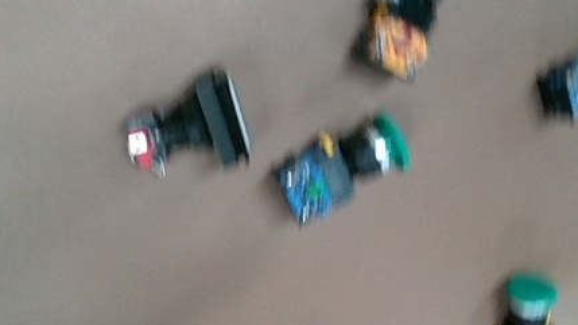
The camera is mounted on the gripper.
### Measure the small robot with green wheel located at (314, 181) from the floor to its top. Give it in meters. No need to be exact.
0.03

